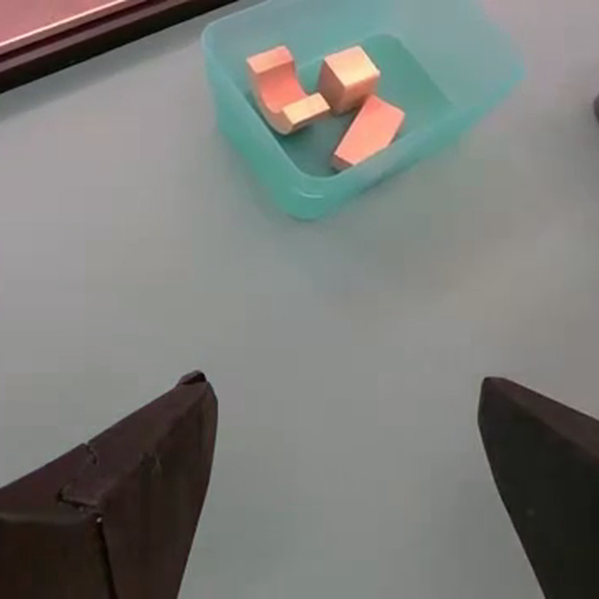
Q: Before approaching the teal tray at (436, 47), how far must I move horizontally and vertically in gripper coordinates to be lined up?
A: Right by 9.0 cm; up by 10.0 cm
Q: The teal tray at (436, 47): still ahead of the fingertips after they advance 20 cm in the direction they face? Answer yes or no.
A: Yes
